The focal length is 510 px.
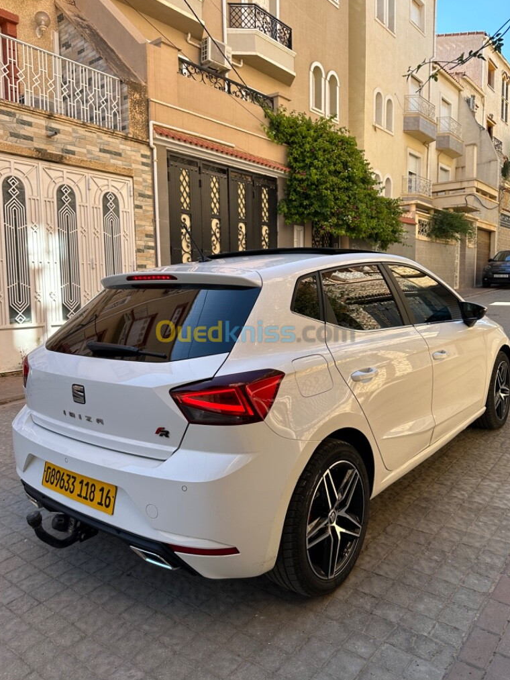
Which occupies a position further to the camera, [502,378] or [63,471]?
[502,378]

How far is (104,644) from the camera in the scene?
2196 mm

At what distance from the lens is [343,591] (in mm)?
2534

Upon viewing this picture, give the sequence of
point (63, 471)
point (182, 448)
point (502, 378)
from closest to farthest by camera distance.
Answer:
1. point (182, 448)
2. point (63, 471)
3. point (502, 378)

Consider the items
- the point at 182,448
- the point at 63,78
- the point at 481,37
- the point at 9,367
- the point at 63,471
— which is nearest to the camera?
the point at 182,448

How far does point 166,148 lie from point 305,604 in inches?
371

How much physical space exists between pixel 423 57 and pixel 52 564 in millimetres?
26631

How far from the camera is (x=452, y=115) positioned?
27.3 metres

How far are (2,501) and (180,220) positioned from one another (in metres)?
7.99

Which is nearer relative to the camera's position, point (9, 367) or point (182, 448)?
point (182, 448)

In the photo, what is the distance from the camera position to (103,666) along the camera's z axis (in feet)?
6.81

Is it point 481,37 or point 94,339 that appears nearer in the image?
point 94,339

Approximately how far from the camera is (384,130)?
1997cm

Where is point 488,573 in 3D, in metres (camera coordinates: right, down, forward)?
(1.19, 1.19, 2.64)

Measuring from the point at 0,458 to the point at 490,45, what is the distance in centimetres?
559

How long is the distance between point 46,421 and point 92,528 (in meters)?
0.61

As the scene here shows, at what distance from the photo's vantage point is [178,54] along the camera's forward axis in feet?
34.0

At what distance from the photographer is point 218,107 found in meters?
11.3

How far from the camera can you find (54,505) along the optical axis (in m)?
2.52

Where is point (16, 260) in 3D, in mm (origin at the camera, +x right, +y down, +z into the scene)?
(-3719, -1236, 8001)

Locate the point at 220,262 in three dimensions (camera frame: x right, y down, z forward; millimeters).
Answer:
(-200, -451, 2966)

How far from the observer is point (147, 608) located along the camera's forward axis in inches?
95.7

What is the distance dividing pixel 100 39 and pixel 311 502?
10.7 metres
